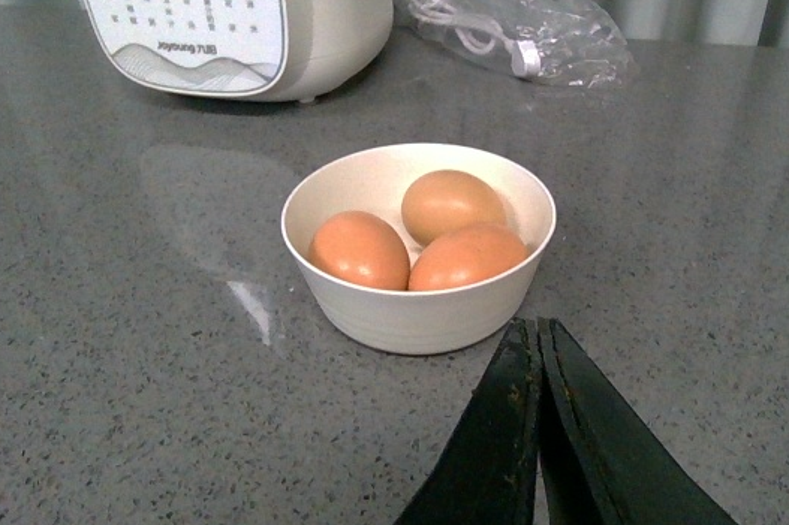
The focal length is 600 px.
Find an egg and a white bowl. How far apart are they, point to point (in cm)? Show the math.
Egg: at (357, 247), depth: about 24.8 cm
White bowl: at (400, 322), depth: about 22.8 cm
Offset across the image: about 3.4 cm
Depth offset = 24.8 - 22.8 = 2.0 cm
Straight-line distance = sqrt(offset across the image^2 + depth offset^2) = sqrt(3.4^2 + 2.0^2) = 3.9 cm
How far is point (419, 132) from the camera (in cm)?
44.9
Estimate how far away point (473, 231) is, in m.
0.26
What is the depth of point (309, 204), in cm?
27.8
